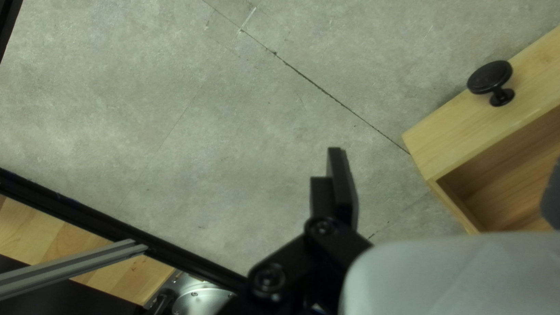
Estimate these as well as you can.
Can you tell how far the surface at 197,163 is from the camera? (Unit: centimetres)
~44.2 centimetres
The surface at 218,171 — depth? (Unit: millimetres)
~449 millimetres
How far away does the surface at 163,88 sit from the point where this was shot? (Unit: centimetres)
~38.7 centimetres
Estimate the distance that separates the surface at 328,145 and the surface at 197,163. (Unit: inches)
~6.2 inches
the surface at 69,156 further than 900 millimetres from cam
No
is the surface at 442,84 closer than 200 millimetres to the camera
No
